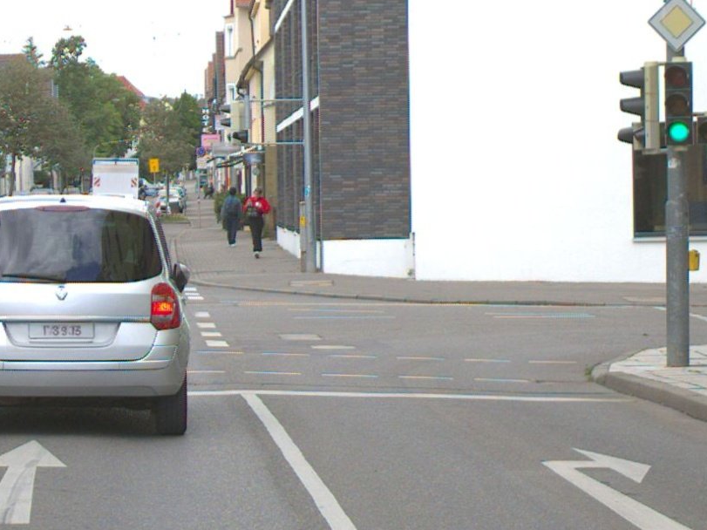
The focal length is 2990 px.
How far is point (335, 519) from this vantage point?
46.4ft

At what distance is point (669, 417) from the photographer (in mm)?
21965

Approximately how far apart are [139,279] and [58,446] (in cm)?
121

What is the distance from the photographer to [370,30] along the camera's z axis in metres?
58.7

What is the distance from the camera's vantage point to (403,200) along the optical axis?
5885 centimetres

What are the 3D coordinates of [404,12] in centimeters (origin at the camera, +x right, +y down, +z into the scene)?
(100, -493, 5883)

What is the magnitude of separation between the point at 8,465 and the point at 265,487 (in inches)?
73.5

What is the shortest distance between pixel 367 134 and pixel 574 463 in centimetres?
4119

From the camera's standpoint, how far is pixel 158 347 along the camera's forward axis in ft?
61.1

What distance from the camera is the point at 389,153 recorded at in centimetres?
5883

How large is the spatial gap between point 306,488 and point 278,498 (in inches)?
22.2

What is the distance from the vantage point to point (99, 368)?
18518 millimetres

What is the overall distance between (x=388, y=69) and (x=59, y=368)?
4064cm

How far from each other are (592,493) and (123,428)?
4.86 m

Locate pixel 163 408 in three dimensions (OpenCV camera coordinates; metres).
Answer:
(-1.23, 0.92, 19.23)

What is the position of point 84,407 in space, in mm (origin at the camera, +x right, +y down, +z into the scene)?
(-1744, 919, 19328)

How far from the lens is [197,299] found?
61.9 ft

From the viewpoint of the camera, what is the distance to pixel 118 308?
1862 cm
